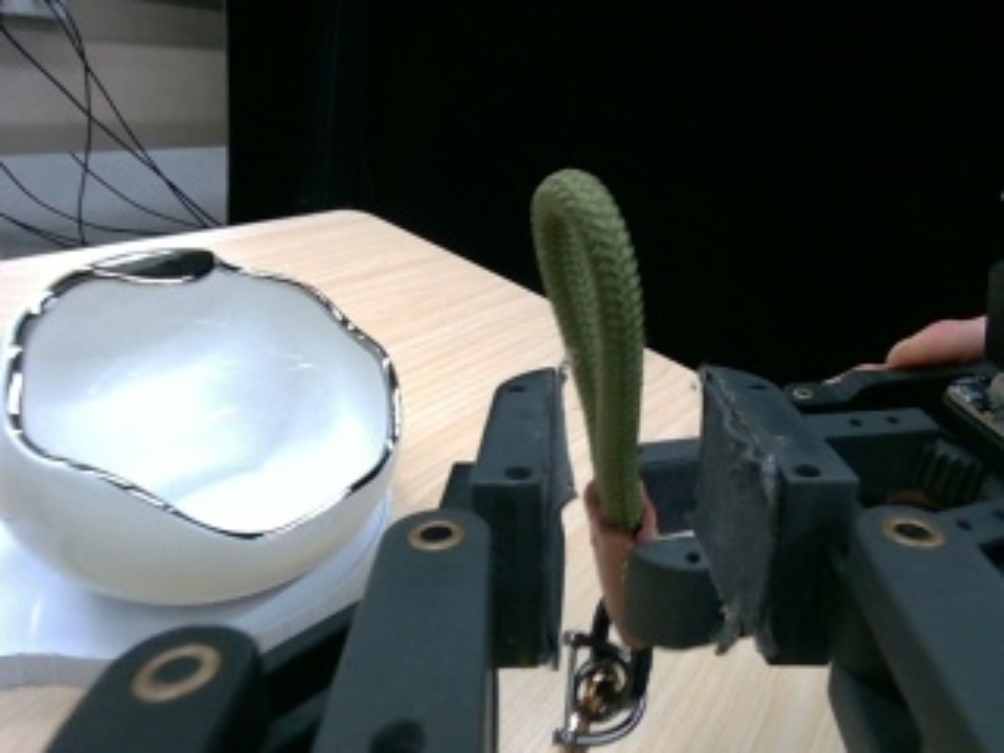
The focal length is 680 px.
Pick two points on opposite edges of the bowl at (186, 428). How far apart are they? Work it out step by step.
Physical size ≈ 12.4 cm
Opposite edges: (188, 249), (188, 603)
Size in pixels = 603 - 249 = 354 px
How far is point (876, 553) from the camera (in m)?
0.066
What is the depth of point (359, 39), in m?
1.241
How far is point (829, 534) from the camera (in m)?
0.075
